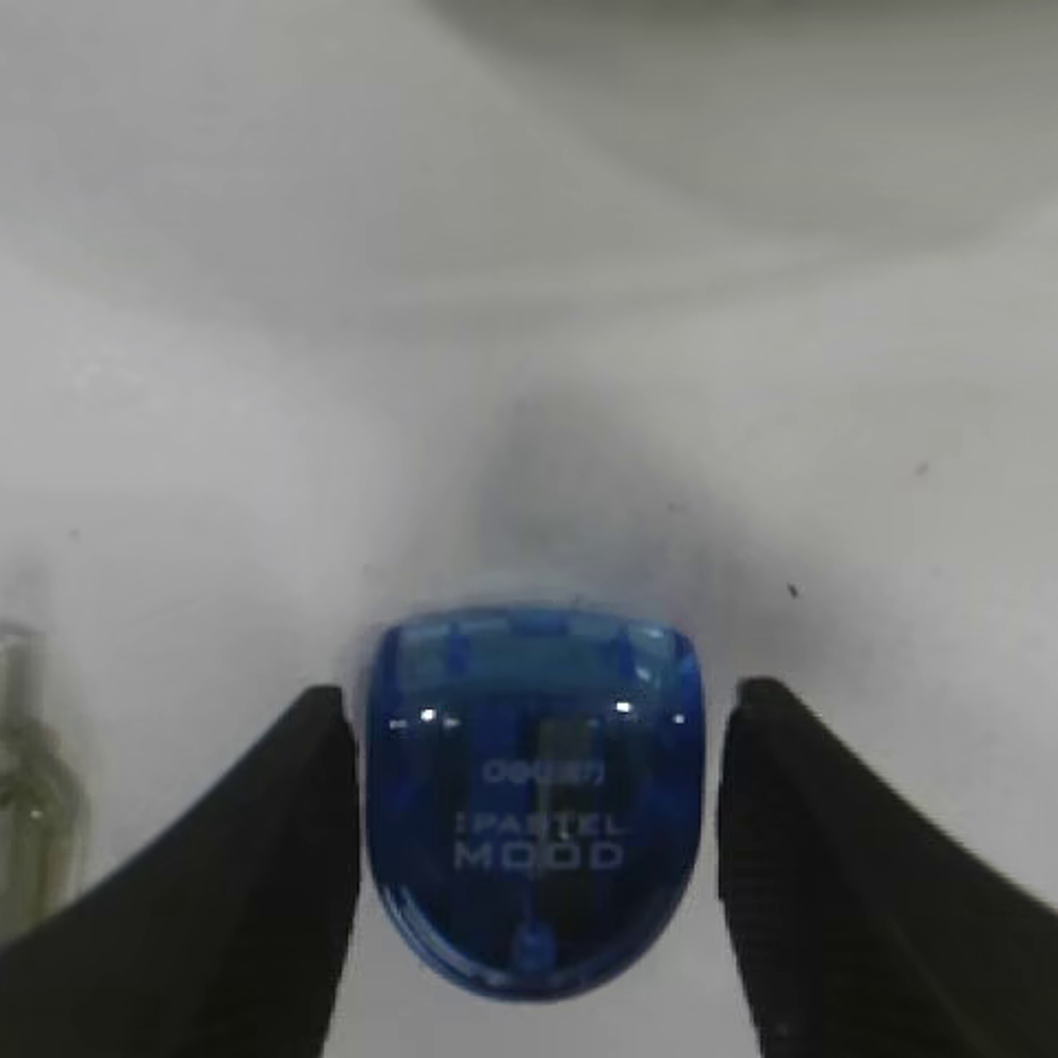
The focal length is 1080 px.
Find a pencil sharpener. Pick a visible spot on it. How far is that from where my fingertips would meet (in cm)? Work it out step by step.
Where the fingertips would meet: pixel (533, 714), depth ≈ 12.1 cm
Pencil sharpener: pixel (530, 790), depth ≈ 11.4 cm
Forward = object depth − fingertip depth = 11.4 − 12.1 = -0.7 cm
Right of the fingertips ≈ 0.0 cm
Down from the fingertips ≈ 0.7 cm
Distance = √(forward² + right² + down²) = √((-0.7)² + 0.0² + 0.7²) = 1.0 cm
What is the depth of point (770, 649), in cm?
13.3
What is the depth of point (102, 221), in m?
0.124
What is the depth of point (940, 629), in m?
0.134
